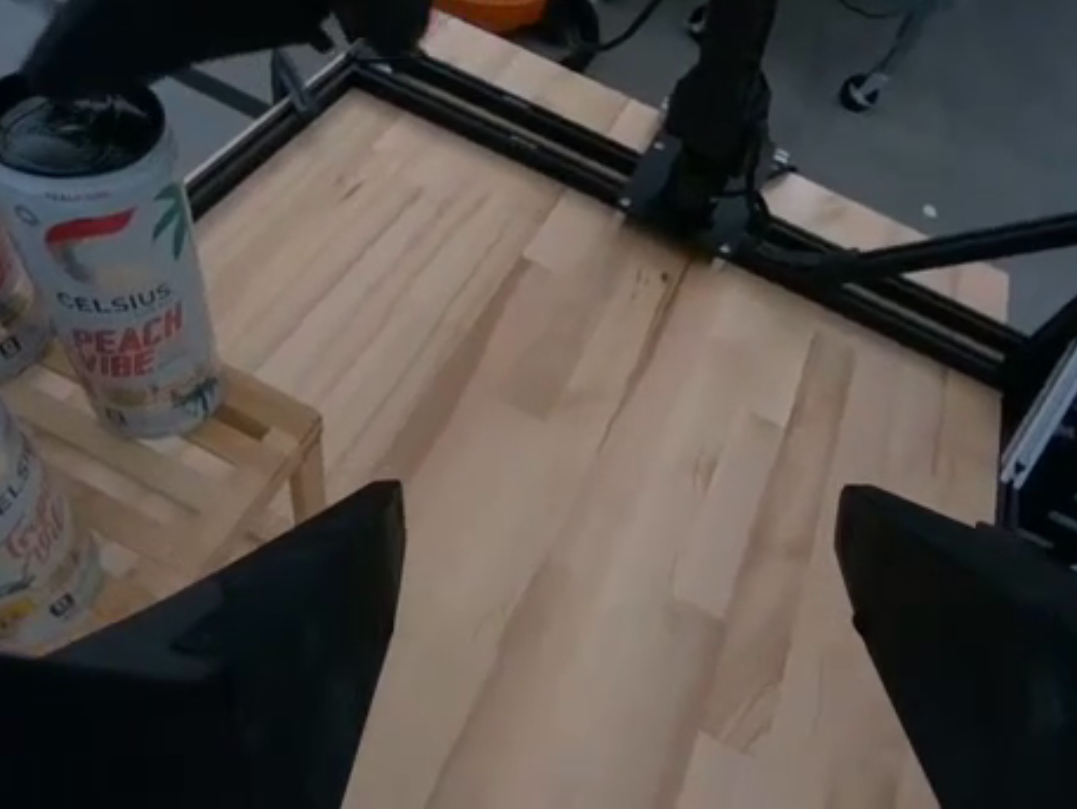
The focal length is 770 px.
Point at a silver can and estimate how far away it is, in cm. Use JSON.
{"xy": [81, 154], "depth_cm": 23.2}
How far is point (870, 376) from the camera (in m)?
0.724
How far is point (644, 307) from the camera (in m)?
0.706
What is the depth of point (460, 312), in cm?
65.3
